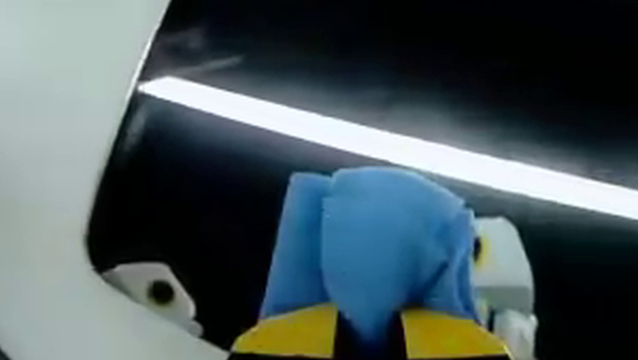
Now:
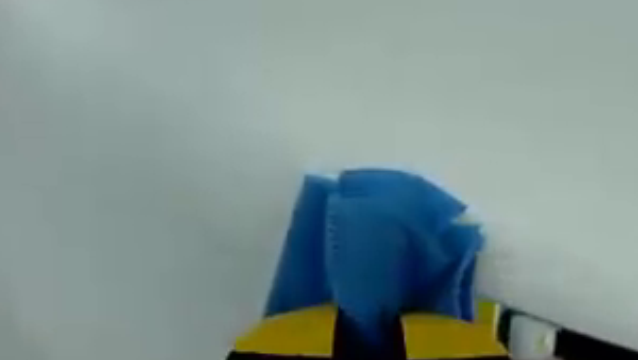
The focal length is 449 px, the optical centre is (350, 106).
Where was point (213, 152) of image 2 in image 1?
out of view
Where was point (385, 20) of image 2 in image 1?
out of view
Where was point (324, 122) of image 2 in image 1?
out of view
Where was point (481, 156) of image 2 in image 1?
out of view
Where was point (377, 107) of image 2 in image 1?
out of view
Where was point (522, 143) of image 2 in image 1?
out of view
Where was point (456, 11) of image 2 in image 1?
out of view
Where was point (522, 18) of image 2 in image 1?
out of view
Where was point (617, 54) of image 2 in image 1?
out of view
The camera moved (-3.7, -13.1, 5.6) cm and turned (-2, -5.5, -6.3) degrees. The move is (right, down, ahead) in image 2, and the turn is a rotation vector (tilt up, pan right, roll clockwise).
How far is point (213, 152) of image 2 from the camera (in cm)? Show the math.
Match in image 1: out of view, so can't triangulate
Depth ≈ 17.0 cm
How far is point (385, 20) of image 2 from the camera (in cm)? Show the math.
Match in image 1: out of view, so can't triangulate
Depth ≈ 16.5 cm
